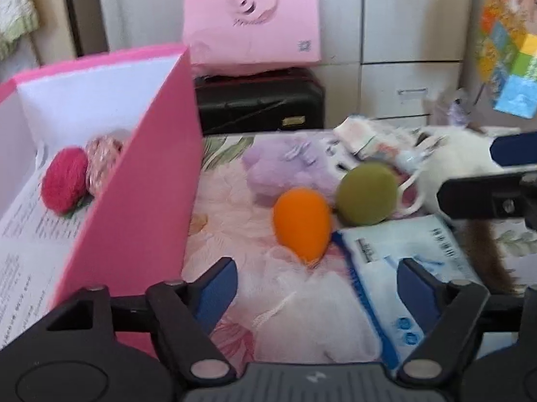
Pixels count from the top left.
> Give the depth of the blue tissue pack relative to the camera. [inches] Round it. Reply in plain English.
8 in or so.
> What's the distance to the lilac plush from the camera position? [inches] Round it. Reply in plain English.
Its depth is about 10 in.
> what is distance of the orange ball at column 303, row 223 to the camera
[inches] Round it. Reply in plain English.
About 9 in from the camera.
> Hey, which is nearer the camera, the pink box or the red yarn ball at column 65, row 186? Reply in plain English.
The pink box is nearer.
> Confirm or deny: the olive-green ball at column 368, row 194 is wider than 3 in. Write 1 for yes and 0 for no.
0
